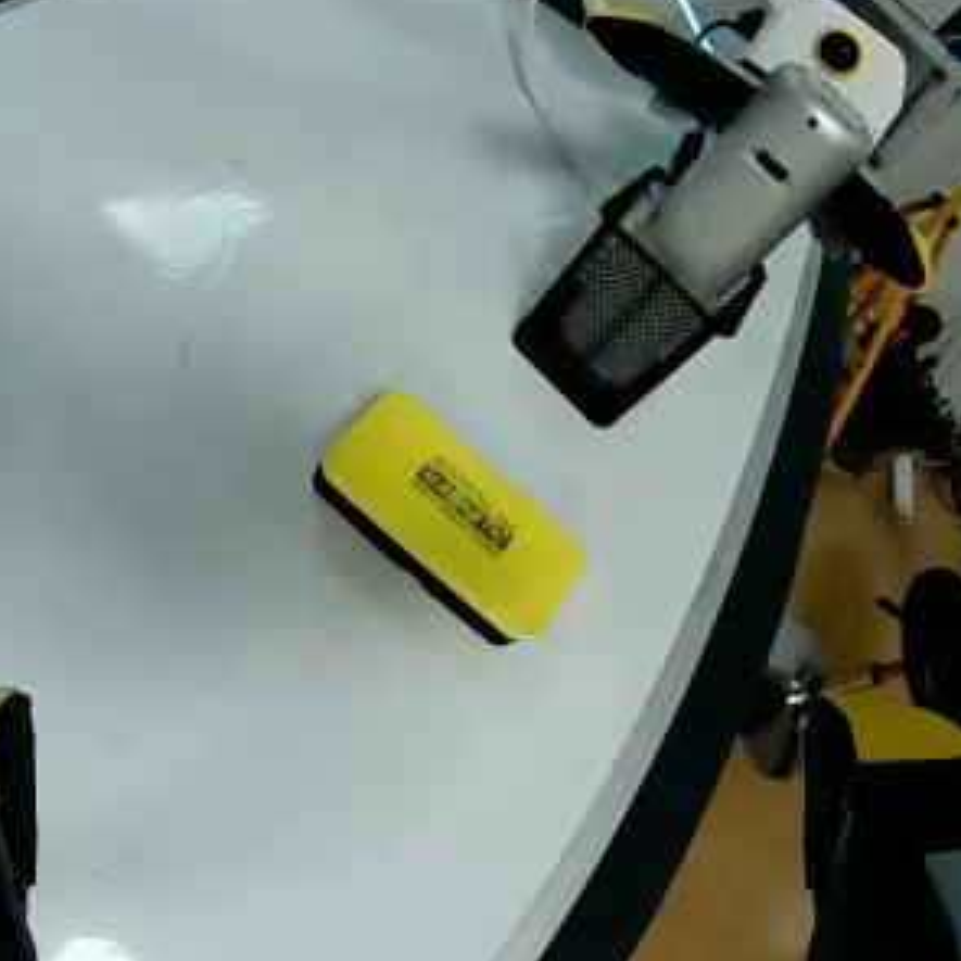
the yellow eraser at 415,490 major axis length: 4.3 in
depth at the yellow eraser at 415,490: 10.5 in
